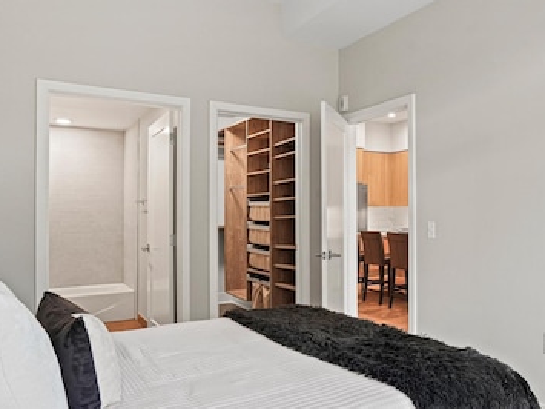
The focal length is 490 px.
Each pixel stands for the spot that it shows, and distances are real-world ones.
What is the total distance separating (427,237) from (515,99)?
1.15 meters

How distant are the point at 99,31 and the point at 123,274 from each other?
4.26 m

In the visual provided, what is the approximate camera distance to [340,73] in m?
4.47

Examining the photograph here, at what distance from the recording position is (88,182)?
281 inches

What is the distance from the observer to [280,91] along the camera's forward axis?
419 centimetres

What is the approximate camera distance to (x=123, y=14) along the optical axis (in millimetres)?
3672

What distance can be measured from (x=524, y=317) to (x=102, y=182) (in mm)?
5969

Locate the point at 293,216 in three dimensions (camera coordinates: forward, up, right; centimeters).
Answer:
(497, -12, 24)

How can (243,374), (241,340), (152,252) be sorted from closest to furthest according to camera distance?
1. (243,374)
2. (241,340)
3. (152,252)

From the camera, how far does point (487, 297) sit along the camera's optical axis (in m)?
2.91

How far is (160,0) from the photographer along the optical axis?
148 inches

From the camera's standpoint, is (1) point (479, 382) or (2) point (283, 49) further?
(2) point (283, 49)

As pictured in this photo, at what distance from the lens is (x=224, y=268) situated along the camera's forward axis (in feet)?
21.8

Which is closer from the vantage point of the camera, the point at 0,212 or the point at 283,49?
the point at 0,212

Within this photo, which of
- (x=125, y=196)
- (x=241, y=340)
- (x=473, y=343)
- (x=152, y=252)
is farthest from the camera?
(x=125, y=196)

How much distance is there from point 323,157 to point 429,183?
0.83 m

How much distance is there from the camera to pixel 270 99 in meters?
4.15

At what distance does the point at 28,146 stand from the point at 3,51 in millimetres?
592

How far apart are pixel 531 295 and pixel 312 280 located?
6.61ft

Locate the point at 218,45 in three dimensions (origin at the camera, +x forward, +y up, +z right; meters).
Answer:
(3.96, 1.24, -0.39)

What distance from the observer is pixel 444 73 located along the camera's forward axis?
327 cm

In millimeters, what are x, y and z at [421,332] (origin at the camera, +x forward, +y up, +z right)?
(3462, -959, 1112)

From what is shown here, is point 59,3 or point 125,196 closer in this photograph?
point 59,3
